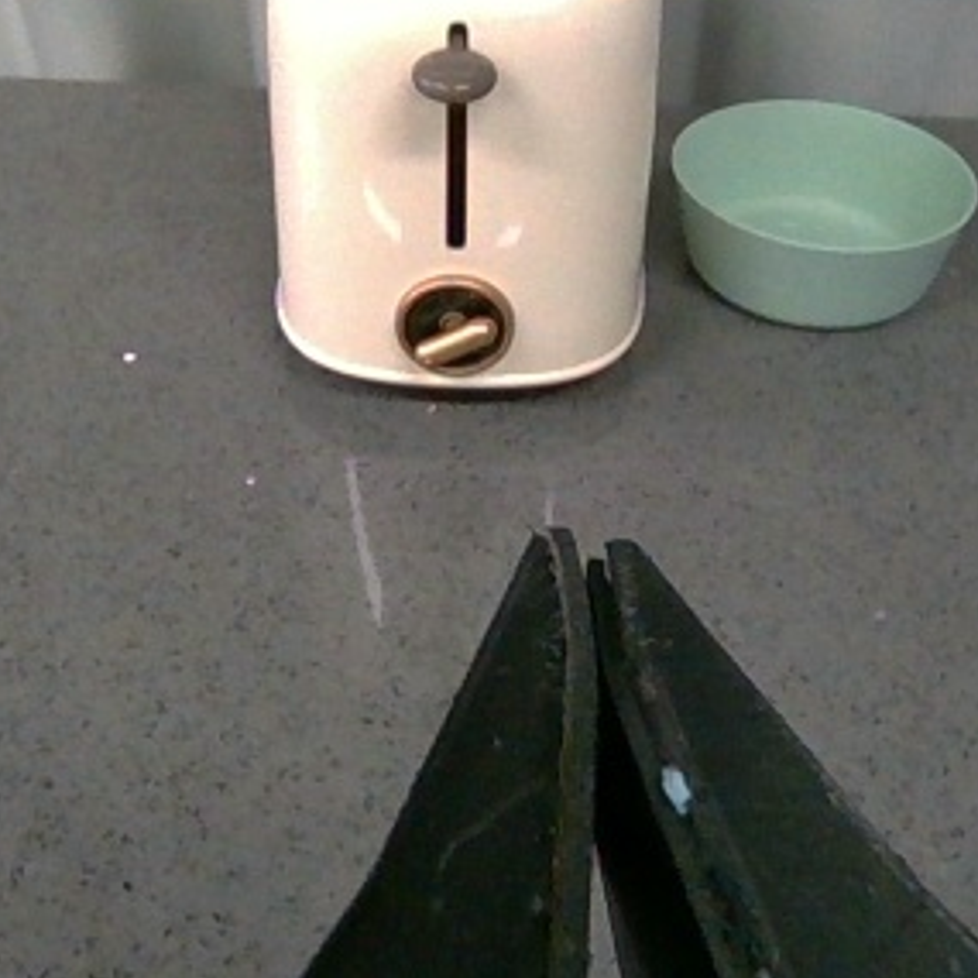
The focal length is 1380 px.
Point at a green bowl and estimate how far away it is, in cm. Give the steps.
Pixel: (821, 211)
Opposite edges: (684, 214), (972, 214)
Apparent size = 972 − 684 = 288 px
True size ≈ 11.4 cm
Distance = focal length × true size ÷ apparent size = 1380 × 11.4 ÷ 288 = 54.6 cm
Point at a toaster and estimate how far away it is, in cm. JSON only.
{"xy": [464, 63], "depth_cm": 39.4}
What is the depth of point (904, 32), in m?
0.673
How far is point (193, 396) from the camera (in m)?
0.499
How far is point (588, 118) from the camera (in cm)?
42.4
